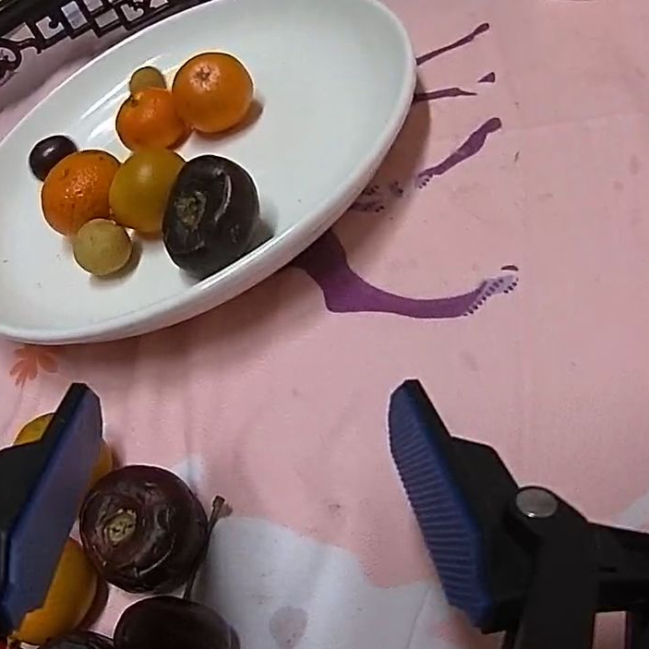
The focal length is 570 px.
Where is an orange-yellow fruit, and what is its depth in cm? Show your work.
Position in the image: (74, 193)
Opposite edges: (70, 236), (84, 150)
Apparent size = √((84 - 70)² + (236 - 150)²) = 87 px
True size ≈ 4.1 cm
Distance = focal length · true size / apparent size = 570 · 4.1 / 87 = 26.9 cm
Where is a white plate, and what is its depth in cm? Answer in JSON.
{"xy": [330, 60], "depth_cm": 28.4}
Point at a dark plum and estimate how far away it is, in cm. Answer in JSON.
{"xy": [141, 522], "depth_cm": 15.0}
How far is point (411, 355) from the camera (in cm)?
17.2
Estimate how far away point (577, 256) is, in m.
0.17
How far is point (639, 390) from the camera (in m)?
0.13
